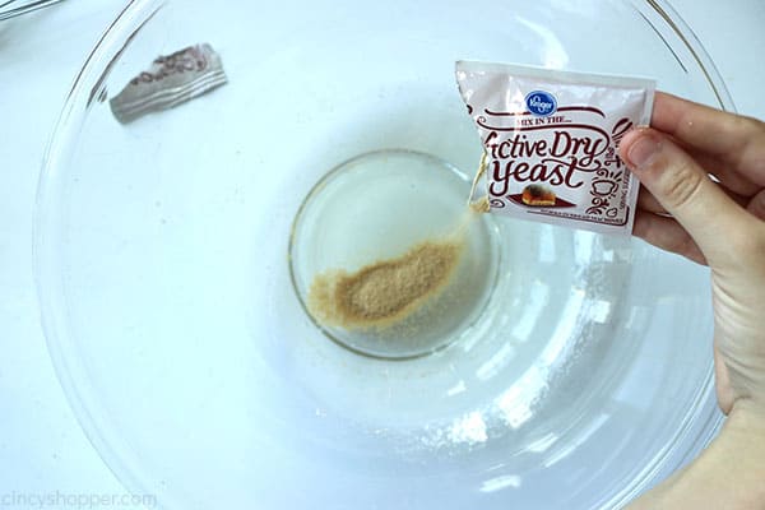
### What gripper opening do I need for the silver torn foil piece located at column 170, row 82?
1. 25 millimetres
2. 51 millimetres
1.

### What gripper opening do I need for the white foil packet located at column 556, row 143?
1. 149 millimetres
2. 71 millimetres
3. 49 millimetres
4. 102 millimetres
2.

### The length of the silver torn foil piece located at column 170, row 82 is what?
1. 36 millimetres
2. 95 millimetres
3. 58 millimetres
4. 155 millimetres
3.

### whats closer to the camera the white foil packet located at column 556, row 143 or the silver torn foil piece located at column 170, row 82
1. the silver torn foil piece
2. the white foil packet
2.

